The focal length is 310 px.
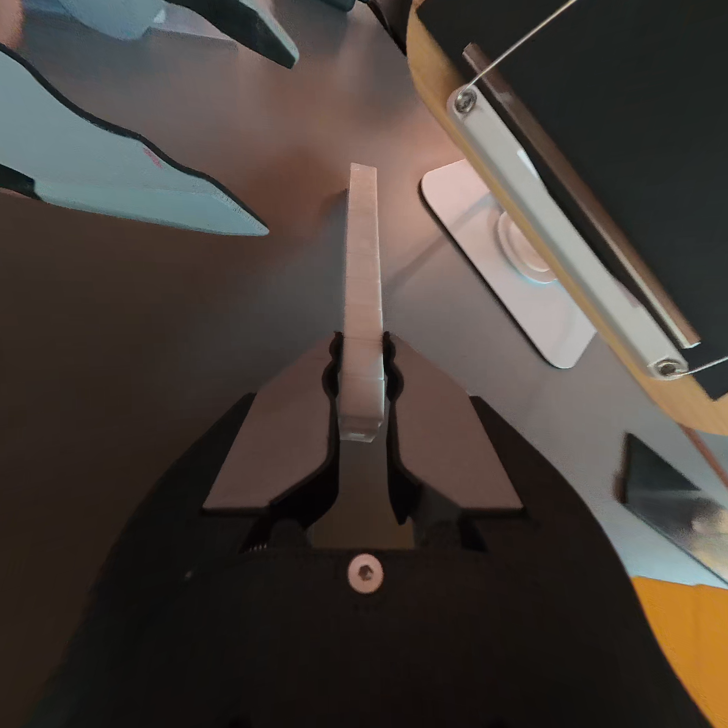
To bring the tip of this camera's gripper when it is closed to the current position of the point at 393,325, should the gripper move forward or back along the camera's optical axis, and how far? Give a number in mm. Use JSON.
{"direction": "forward", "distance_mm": 67}

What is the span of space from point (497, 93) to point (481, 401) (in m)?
0.189

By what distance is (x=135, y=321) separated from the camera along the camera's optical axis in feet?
0.503

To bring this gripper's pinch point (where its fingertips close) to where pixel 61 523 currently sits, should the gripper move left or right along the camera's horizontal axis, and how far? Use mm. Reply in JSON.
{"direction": "left", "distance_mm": 120}

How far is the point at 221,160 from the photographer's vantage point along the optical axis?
0.203 meters

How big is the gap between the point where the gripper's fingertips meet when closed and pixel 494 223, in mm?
240

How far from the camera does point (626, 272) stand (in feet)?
0.582

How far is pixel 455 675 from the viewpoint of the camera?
0.040 metres

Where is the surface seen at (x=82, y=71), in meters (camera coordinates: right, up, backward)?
(-0.168, 0.174, -0.182)

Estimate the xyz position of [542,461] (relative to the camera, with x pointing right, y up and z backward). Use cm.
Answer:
(4.3, -2.4, -7.4)

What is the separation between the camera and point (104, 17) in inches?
4.31

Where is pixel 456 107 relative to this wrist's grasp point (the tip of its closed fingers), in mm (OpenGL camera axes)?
(53, 132, -20)

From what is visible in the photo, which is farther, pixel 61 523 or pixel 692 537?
pixel 692 537

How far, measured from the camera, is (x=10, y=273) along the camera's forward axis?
0.455ft

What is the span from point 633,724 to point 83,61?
0.336 metres

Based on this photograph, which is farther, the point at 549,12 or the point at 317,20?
the point at 317,20

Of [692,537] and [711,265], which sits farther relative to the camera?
[692,537]

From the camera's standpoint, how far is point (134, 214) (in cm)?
9.4

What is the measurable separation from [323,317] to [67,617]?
0.173 meters

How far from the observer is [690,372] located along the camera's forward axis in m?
0.171

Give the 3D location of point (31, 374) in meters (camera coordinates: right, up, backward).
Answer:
(-0.143, -0.004, -0.131)

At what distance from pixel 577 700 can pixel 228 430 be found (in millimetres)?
80

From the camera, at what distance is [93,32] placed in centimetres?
19.3

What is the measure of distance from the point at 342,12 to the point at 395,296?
32.9 centimetres

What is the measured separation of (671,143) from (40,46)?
35.2 cm

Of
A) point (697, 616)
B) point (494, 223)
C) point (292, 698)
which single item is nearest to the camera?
point (292, 698)

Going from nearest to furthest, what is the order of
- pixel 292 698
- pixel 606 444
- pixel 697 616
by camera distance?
1. pixel 292 698
2. pixel 697 616
3. pixel 606 444
